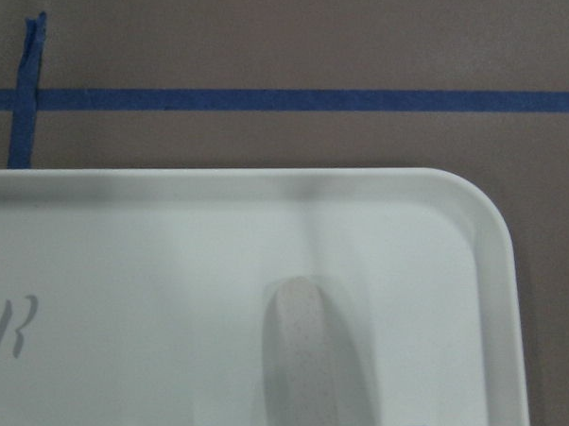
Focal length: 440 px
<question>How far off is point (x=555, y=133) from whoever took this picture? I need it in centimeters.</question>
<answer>Approximately 18.8 centimeters.</answer>
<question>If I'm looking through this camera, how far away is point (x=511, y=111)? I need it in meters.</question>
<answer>Approximately 0.189 meters.</answer>
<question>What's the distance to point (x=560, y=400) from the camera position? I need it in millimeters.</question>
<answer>Approximately 170 millimeters.</answer>
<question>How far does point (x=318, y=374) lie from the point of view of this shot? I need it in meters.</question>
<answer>Approximately 0.168 meters.</answer>
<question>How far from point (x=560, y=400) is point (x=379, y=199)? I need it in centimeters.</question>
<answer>Approximately 10.4 centimeters.</answer>
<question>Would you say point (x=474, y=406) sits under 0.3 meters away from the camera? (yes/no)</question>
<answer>Yes.</answer>
